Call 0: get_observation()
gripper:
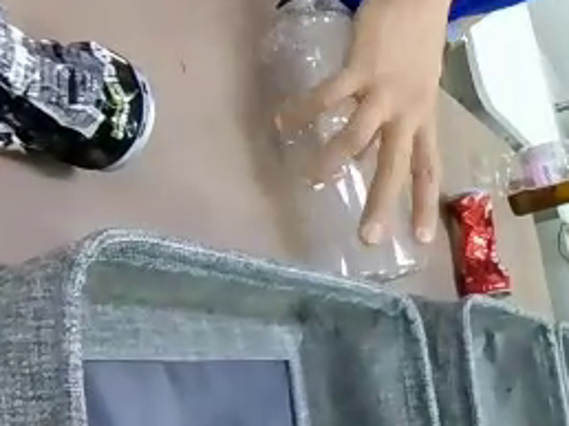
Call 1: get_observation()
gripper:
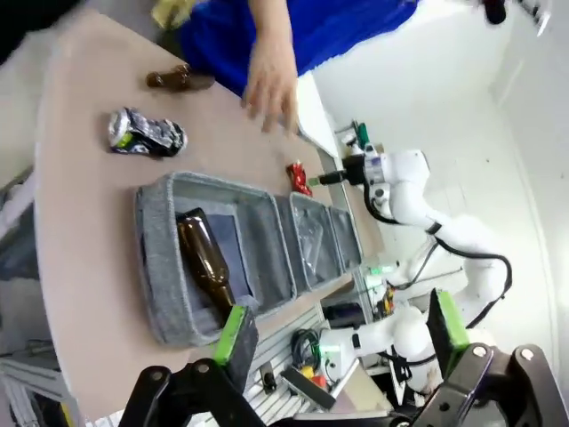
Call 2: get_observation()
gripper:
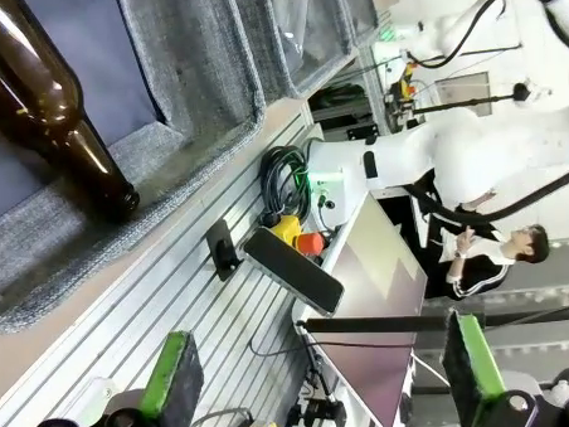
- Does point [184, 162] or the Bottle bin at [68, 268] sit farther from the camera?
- point [184, 162]
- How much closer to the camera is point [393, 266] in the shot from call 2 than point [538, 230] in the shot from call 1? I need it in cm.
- 160.8 cm
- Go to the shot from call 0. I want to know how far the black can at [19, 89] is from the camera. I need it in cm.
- approximately 32.3 cm
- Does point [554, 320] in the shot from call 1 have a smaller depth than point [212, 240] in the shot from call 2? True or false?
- false
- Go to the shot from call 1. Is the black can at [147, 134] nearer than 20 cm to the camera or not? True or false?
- false
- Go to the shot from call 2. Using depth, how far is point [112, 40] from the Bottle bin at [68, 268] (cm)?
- approximately 20.4 cm
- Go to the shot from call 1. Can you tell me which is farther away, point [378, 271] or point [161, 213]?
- point [378, 271]
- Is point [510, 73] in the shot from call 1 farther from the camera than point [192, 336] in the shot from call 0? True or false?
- true
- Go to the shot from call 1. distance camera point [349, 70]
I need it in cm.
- approximately 277.0 cm
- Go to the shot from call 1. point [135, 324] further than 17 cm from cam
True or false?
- true
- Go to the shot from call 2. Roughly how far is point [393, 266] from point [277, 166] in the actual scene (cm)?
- approximately 51.9 cm
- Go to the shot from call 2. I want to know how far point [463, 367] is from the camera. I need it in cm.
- approximately 11.7 cm
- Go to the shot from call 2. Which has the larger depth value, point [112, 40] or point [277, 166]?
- point [277, 166]
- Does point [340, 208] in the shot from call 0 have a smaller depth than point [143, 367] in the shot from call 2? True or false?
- false
